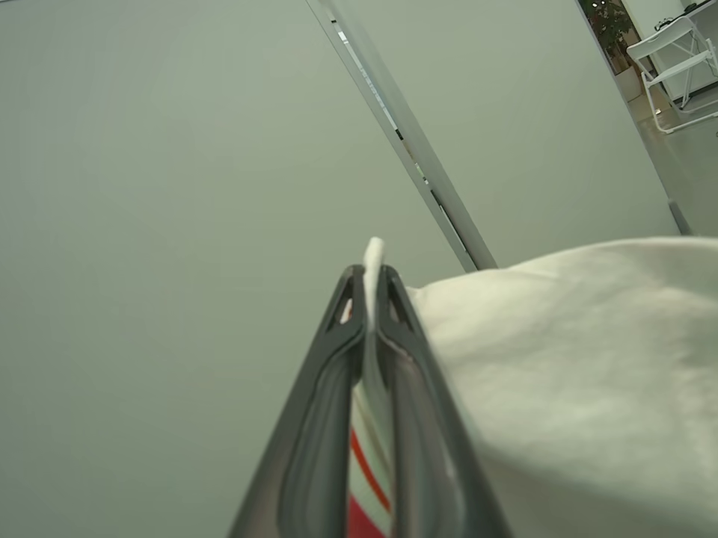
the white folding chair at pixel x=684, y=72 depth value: 297.1 centimeters
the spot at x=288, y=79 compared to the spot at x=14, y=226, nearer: the spot at x=14, y=226
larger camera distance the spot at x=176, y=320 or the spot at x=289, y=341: the spot at x=289, y=341
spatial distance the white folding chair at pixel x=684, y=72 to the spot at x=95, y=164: 437.7 centimeters
